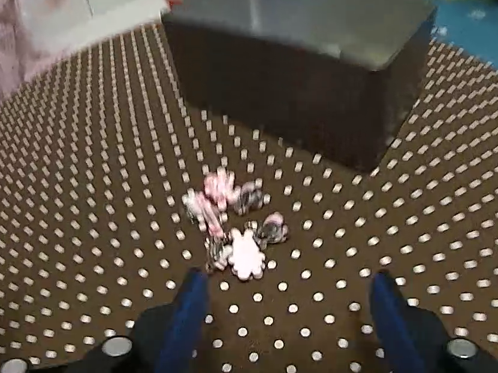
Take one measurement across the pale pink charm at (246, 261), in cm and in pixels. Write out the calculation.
Actual span ≈ 2.4 cm
Edge pixels: (245, 281), (249, 230)
Apparent span = sqrt((249 - 245)^2 + (281 - 230)^2) = 51 px
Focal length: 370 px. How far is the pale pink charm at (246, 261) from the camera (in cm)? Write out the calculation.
Depth = focal length * actual span / apparent span = 370 * 2.4 / 51 = 17.4 cm
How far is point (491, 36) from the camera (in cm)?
84.9
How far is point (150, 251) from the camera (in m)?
0.176
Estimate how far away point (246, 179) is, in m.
0.202
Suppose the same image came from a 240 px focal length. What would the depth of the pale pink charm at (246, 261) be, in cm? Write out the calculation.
Depth = focal length * actual span / apparent span = 240 * 2.4 / 51 = 11.3 cm
